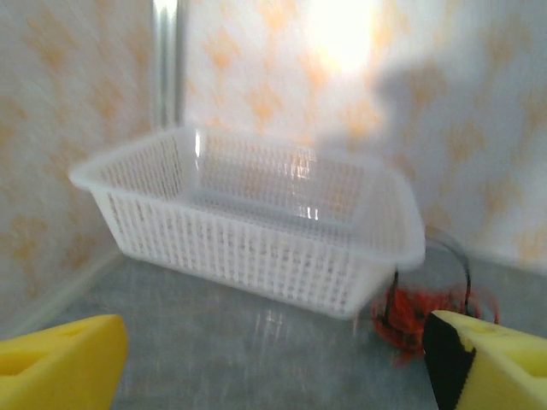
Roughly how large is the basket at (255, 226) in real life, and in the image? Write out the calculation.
Actual span: about 34.0 cm
Edges: (87, 161), (423, 260)
Span in pixels = sqrt((423 - 87)^2 + (260 - 161)^2) = 350 px
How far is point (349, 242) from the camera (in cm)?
47.9
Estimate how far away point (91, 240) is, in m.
0.440
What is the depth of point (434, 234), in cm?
51.3
